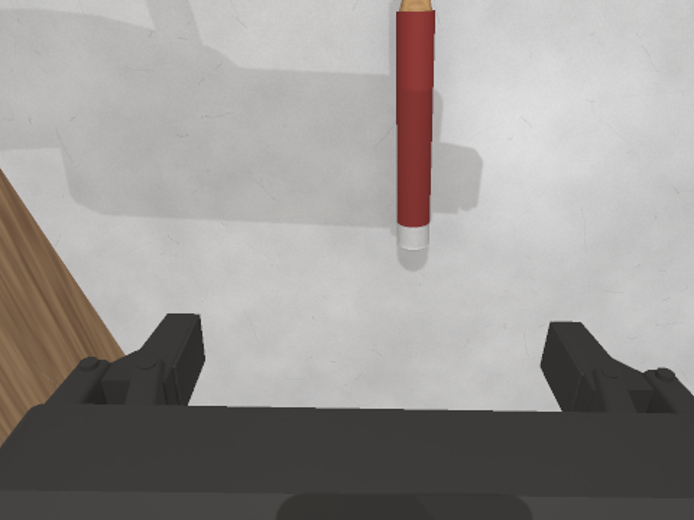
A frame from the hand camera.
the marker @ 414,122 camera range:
21.7 centimeters.
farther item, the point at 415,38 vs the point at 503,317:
The point at 503,317.
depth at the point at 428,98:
21.5 centimeters.
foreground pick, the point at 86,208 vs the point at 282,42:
The point at 282,42.
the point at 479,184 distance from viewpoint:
24.3 centimeters.
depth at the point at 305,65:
22.4 centimeters.
